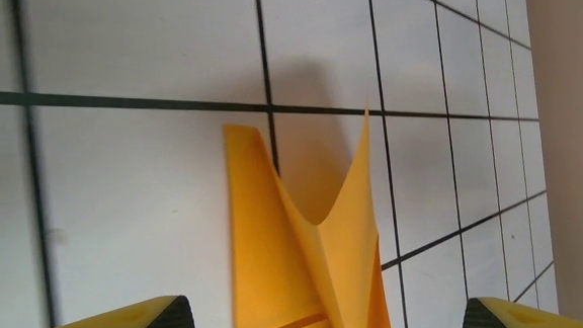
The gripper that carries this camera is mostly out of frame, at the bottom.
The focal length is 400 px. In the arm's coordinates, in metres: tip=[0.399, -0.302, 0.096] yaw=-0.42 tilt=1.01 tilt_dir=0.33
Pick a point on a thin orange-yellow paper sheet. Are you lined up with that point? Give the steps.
Thin orange-yellow paper sheet: pixel (311, 316)
Where the gripper would land if it went straight down: (155, 283)
Error right in the picture ≈ 0.085 m
Error up in the picture ≈ -0.023 m
Picture right, in the arm's axes = (cos(yaw), sin(yaw)) = (cos(-0.42), sin(-0.42)) = (0.913, -0.408)
Picture up, in the arm's axes = (-sin(yaw), cos(yaw)) = (0.408, 0.913)
Move = error right × picture right + error up × picture up = 0.085 × (0.913, -0.408) + (-0.023) × (0.408, 0.913) = (0.068, -0.056) m
New position = tip + move = (0.399, -0.302) + (0.068, -0.056) = (0.467, -0.358) m
Distance to move = √(0.068² + (-0.056)²) = 0.088 m
Lined up (within 0.02 m)? 0.088 ≥ 0.02, so no
